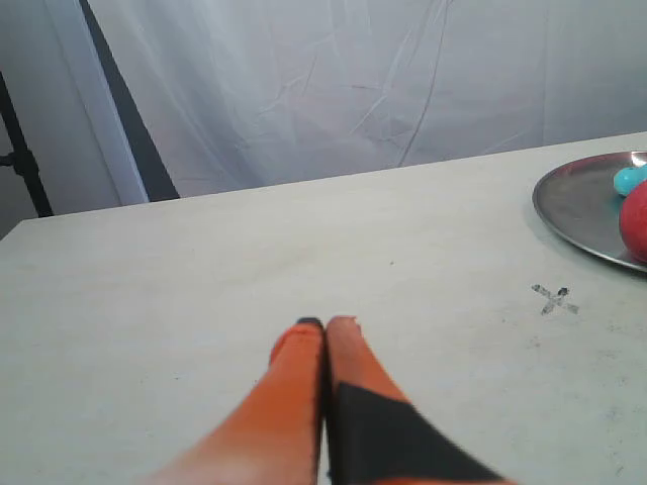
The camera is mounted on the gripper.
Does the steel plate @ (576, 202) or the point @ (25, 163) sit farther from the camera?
The point @ (25, 163) is farther.
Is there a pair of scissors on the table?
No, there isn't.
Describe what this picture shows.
An orange and black gripper reaches over a mostly bare, pale tabletop with a dark X-shaped mark, a grey metal plate holding a red object and a turquoise one at the right edge, and a translucent plastic sheet hanging behind.
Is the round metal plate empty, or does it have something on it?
It has things on it.
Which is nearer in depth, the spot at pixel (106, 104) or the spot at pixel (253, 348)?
I'd say the spot at pixel (253, 348).
